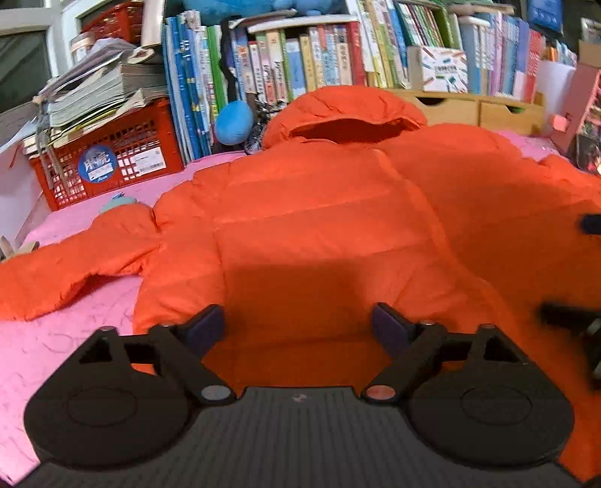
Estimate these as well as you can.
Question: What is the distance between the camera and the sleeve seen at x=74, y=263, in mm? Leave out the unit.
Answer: 185

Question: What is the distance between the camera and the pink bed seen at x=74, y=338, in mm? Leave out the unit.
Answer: 166

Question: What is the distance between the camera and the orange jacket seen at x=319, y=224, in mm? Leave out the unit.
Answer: 200

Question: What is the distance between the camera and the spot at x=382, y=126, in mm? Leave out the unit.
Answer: 375

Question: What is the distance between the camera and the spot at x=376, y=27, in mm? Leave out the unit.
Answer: 417

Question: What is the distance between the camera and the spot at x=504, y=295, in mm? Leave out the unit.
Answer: 130

